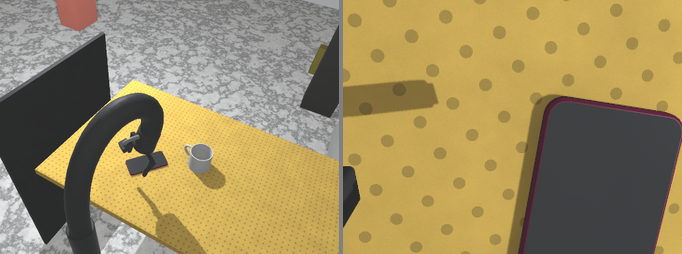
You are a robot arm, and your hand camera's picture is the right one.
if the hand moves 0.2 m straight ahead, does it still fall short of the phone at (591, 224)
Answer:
No.
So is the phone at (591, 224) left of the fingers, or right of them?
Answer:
right
